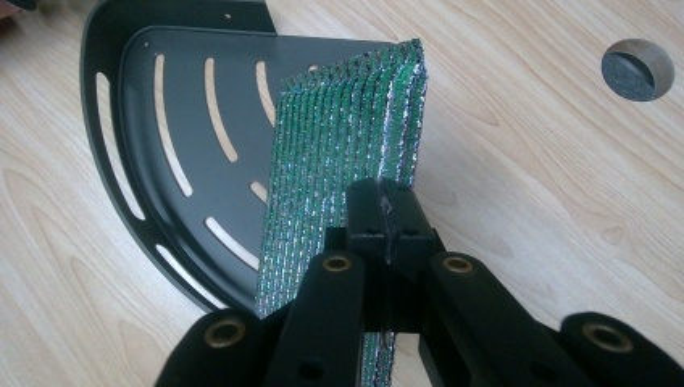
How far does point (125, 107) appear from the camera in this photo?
10.35 inches

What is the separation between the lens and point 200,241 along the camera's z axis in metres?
0.243

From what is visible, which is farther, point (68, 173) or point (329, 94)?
point (68, 173)

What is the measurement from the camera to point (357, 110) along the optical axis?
0.128 meters

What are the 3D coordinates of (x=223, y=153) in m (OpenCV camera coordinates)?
(-0.086, -0.028, 0.255)

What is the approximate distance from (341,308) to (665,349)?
0.270m

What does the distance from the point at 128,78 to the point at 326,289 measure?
278 millimetres

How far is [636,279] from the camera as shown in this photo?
0.745 ft

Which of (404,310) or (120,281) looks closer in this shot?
(404,310)

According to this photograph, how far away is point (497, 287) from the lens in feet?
0.214

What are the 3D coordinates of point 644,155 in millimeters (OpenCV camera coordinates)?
(210, -26, 241)

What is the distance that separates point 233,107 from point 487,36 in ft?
0.650

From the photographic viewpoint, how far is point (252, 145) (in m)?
0.255

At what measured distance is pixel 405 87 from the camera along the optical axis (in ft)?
0.351

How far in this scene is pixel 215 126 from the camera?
10.19 inches

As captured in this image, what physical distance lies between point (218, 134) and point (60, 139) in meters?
0.123

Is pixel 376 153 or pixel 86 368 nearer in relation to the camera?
pixel 376 153
